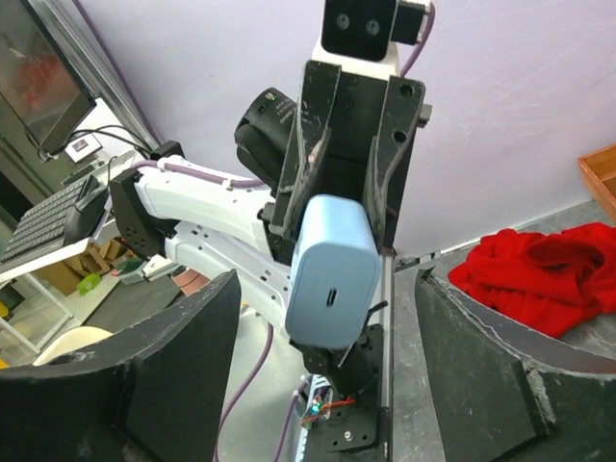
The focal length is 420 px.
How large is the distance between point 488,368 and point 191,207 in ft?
1.332

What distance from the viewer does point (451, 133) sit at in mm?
675

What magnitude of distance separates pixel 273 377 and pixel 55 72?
0.562m

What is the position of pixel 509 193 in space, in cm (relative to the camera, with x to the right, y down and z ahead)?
(35.5, -6.5, 71.0)

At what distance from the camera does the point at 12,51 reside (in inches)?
25.99

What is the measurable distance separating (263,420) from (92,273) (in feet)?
15.963

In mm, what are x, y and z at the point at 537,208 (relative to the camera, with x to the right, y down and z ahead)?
(408, -40, 712)

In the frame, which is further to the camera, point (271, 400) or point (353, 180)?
point (271, 400)

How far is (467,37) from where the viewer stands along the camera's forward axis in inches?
23.49

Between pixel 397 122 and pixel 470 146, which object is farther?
pixel 470 146

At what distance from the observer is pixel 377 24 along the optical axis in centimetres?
24.2

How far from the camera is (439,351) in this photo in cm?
11.4

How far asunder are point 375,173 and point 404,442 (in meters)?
0.392

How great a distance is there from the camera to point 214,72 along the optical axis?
2.300 ft

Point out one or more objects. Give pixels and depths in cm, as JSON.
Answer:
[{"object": "red cloth", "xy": [561, 269], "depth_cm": 48.0}]

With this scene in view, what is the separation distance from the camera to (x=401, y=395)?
520 millimetres

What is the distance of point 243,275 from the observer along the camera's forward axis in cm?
50.5

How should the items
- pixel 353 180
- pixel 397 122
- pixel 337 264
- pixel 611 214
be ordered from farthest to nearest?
pixel 611 214 → pixel 353 180 → pixel 397 122 → pixel 337 264
